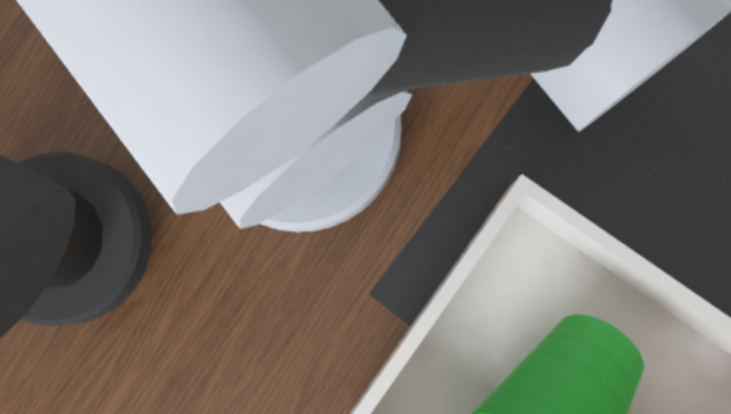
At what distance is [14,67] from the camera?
2.220ft

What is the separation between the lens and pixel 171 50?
298 millimetres

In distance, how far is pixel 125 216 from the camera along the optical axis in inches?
24.70

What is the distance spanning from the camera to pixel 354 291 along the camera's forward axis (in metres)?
0.650

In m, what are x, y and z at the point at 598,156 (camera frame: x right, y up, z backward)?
(0.164, 0.036, -0.648)

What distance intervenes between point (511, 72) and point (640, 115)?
223mm

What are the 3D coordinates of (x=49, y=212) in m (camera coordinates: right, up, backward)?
(-0.163, -0.003, -0.476)

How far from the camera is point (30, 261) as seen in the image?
48.2 centimetres

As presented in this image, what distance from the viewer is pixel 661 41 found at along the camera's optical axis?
0.472 meters

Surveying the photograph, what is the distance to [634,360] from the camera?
0.580 m

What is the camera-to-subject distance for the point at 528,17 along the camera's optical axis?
1.408 feet

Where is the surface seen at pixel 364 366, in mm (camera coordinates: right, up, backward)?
(0, -110, -646)

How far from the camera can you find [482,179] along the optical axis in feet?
2.137
